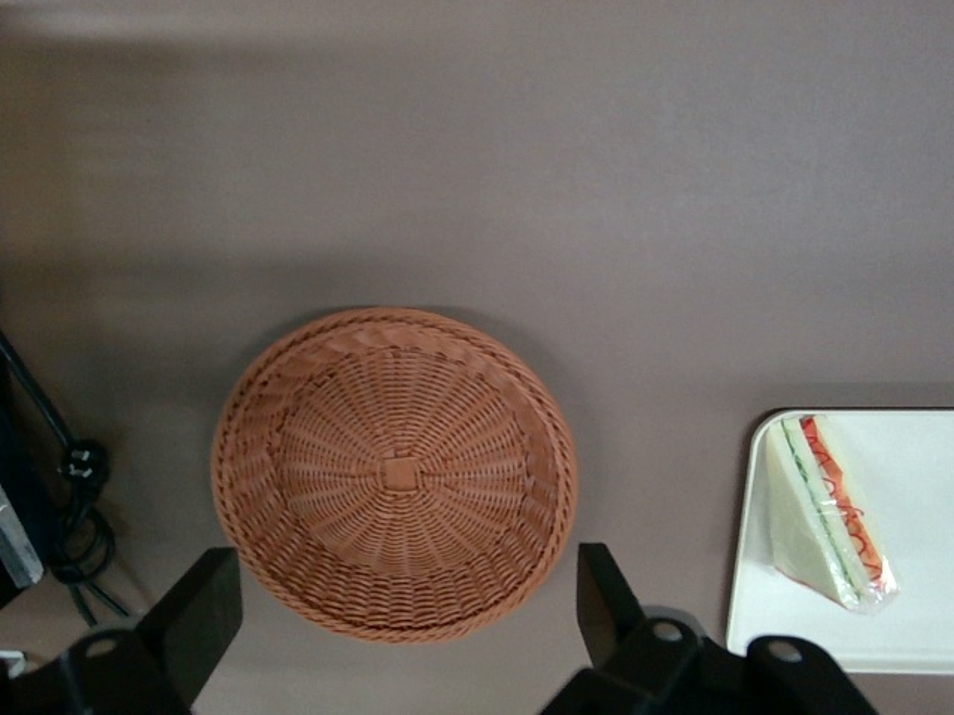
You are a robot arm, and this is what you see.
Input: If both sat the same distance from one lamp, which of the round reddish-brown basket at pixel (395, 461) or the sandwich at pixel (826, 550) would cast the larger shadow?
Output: The round reddish-brown basket
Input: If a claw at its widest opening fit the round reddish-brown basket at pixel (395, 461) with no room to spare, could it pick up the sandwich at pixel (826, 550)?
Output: Yes
